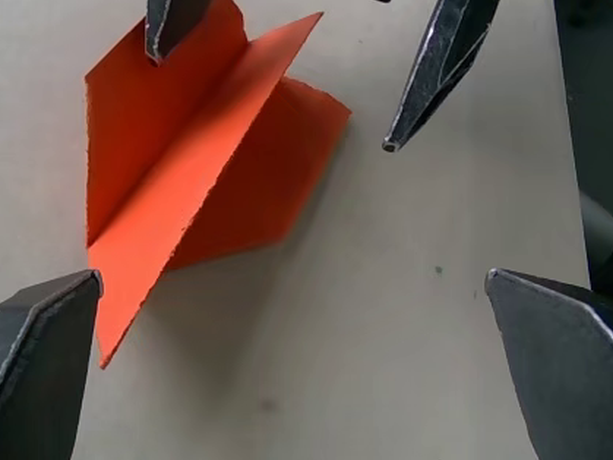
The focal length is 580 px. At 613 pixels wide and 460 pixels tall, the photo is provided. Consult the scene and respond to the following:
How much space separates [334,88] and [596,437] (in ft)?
0.62

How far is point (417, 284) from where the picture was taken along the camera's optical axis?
204 mm

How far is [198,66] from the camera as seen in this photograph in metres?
0.19

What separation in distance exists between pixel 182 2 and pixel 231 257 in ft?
0.26

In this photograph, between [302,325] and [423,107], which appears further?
[302,325]

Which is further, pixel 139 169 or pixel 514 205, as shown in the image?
pixel 514 205

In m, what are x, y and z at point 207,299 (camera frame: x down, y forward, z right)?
(0.021, 0.175, -0.031)

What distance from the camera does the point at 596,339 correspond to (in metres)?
0.08

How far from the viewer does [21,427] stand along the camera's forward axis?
0.06 meters

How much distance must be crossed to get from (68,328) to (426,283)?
0.484 feet

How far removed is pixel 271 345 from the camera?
0.571 ft

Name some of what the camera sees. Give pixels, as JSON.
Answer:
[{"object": "paper airplane", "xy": [201, 163]}]

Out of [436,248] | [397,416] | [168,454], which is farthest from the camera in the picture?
[436,248]

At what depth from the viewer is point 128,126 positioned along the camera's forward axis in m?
0.17

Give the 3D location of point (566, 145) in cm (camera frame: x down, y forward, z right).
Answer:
(-3.7, 26.4, 11.3)

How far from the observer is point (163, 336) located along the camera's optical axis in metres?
0.17

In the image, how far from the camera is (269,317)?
0.18 meters

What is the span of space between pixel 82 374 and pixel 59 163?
0.12 metres
